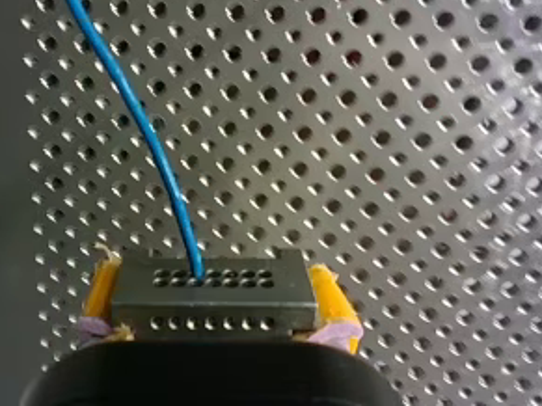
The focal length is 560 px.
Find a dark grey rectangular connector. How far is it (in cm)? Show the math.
Pixel: (250, 302)
Endpoints: (114, 294), (311, 294)
Size in pixels = 311 − 114 = 197 px
True size ≈ 4.0 cm
Distance = focal length × true size / size in pixels = 560 × 4.0 / 197 = 11.4 cm
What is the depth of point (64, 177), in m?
0.326
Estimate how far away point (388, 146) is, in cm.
29.3
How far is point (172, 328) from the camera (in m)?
0.113
